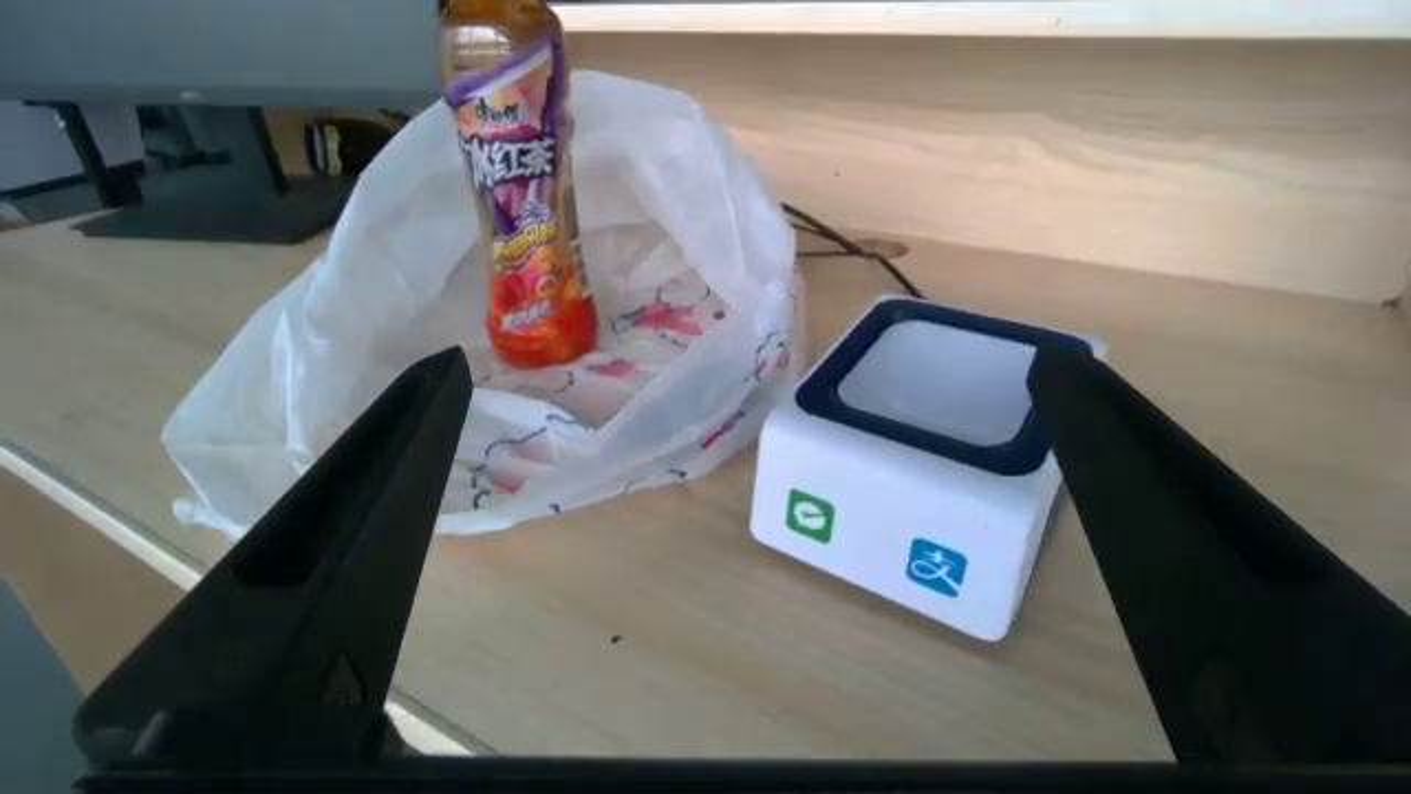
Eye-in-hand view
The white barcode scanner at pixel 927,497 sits 0.237 meters from the camera.
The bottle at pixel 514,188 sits 0.365 meters from the camera.
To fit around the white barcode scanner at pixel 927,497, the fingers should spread 0.098 meters.
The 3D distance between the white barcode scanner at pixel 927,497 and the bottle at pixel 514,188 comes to 0.253 meters.
